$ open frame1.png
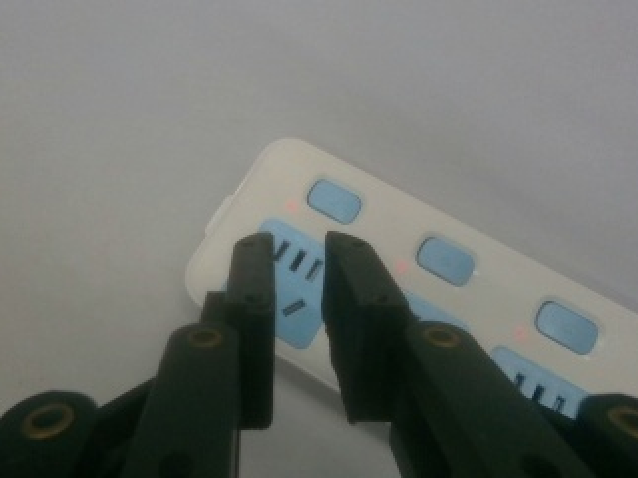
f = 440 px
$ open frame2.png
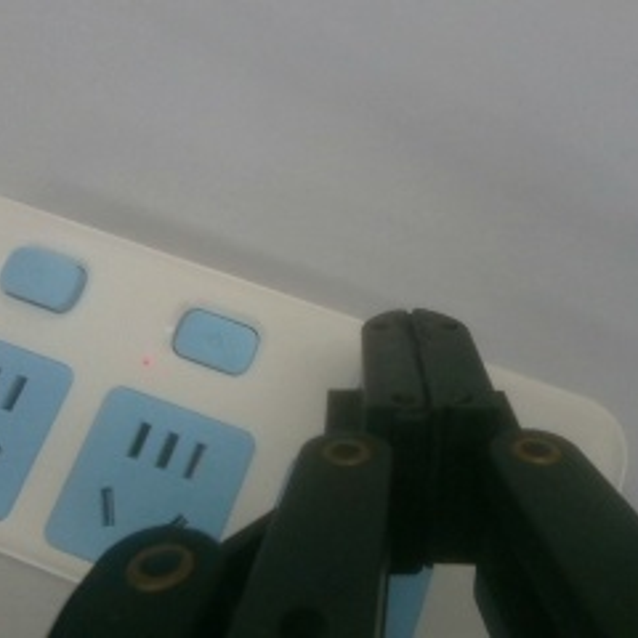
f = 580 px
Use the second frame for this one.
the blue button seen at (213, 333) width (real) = 1.2 cm
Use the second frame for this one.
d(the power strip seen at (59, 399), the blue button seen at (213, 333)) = 3.5 cm
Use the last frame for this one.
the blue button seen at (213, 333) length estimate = 1.8 cm
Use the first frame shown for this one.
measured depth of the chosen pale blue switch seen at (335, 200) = 15.2 cm
